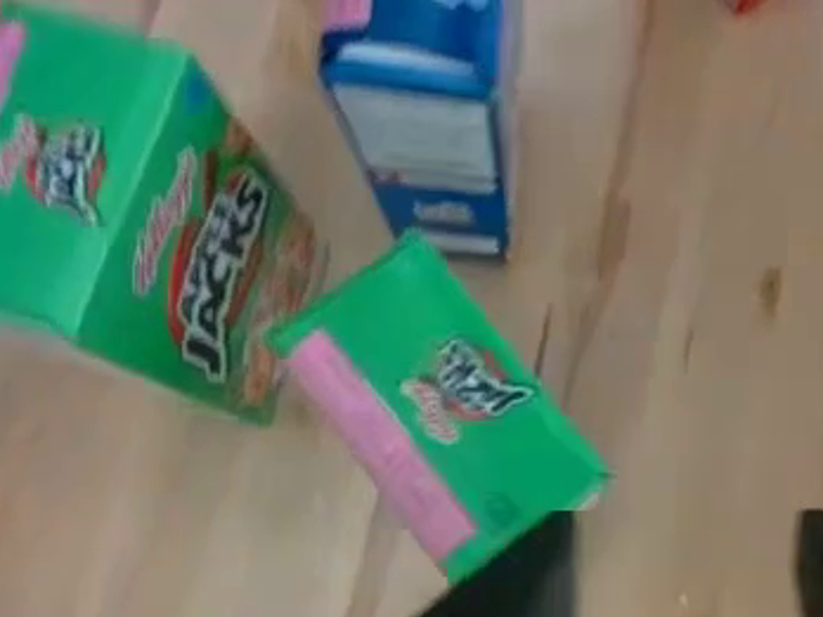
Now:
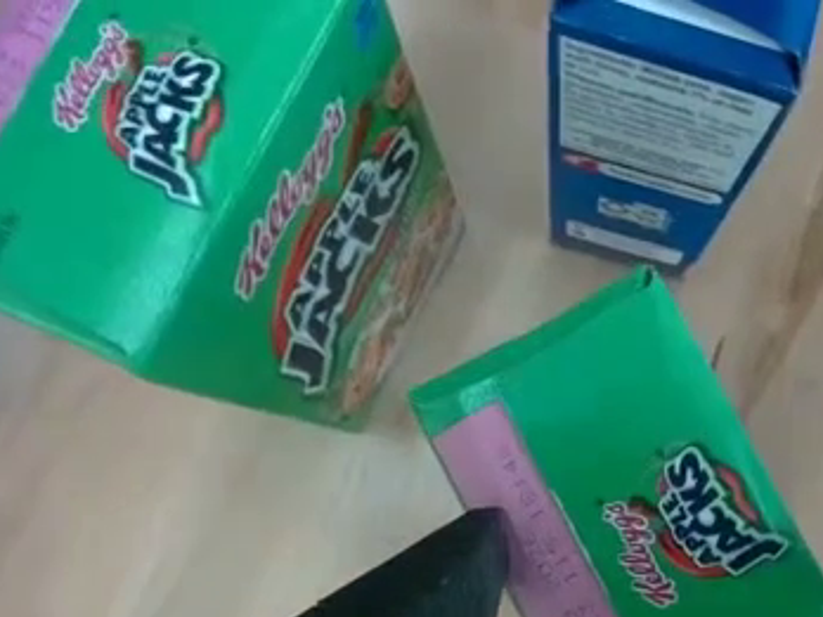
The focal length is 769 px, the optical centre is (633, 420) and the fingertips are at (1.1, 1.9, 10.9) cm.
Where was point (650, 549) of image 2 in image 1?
[437, 407]
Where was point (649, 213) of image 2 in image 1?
[454, 208]
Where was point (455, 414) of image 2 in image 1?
[295, 341]
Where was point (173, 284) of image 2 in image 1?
[87, 278]
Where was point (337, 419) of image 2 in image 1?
[242, 408]
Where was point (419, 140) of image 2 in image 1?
[267, 182]
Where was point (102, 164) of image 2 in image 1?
[29, 205]
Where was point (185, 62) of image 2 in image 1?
[76, 131]
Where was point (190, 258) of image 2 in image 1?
[97, 260]
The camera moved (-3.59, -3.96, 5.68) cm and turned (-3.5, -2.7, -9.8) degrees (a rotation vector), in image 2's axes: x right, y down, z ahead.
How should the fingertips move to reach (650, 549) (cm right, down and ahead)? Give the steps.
Same point in image 1: (437, 407)
Lens distortion: small
With the camera's turn undone = (437, 407) rotated by (3.5, 2.7, 9.8) degrees = (483, 331)
Disparity in y = 331 − 549 = -218 px
Pixels from centre = 331 − 420 = -89 px
Depth = (focal length × move down − pixels from centre × move ahead) ÷ disparity = (769 × (-3.96) − (-89) × 5.68) ÷ (-218) = (-3045.24 − (-505.52)) ÷ (-218) = -2539.72 ÷ (-218) = 11.7 cm
Right of the camera = (x − centre x) × depth ÷ focal length = (650 − 633) × 11.7 ÷ 769 = 0.3 cm
Down from the camera = (y − centre y) × depth ÷ focal length = (549 − 420) × 11.7 ÷ 769 = 2.0 cm
From the fingertips = (right, down, depth) − fingertips = (0.3, 2.0, 11.7) − (1.1, 1.9, 10.9) = (-0.8, 0.1, 0.8) cm
Would the fingertips close on that exact spot? maybe
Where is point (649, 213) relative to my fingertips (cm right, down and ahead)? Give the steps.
Same point in image 1: (454, 208)
Lens distortion: small
With the camera's turn undone = (454, 208) rotated by (3.5, 2.7, 9.8) degrees = (531, 134)
Disparity in x = 531 − 649 = -118 px
Pixels from centre = 531 − 633 = -102 px
Depth = (focal length × move right − pixels from centre × move ahead) ÷ disparity = (769 × (-3.59) − (-102) × 5.68) ÷ (-118) = (-2760.71 − (-579.36)) ÷ (-118) = -2181.35 ÷ (-118) = 18.5 cm
Right of the camera = (x − centre x) × depth ÷ focal length = (649 − 633) × 18.5 ÷ 769 = 0.4 cm
Down from the camera = (y − centre y) × depth ÷ focal length = (213 − 420) × 18.5 ÷ 769 = -5.0 cm
From the fingertips = (right, down, depth) − fingertips = (0.4, -5.0, 18.5) − (1.1, 1.9, 10.9) = (-0.7, -6.9, 7.6) cm
Would the fingertips close on that exact spot? no
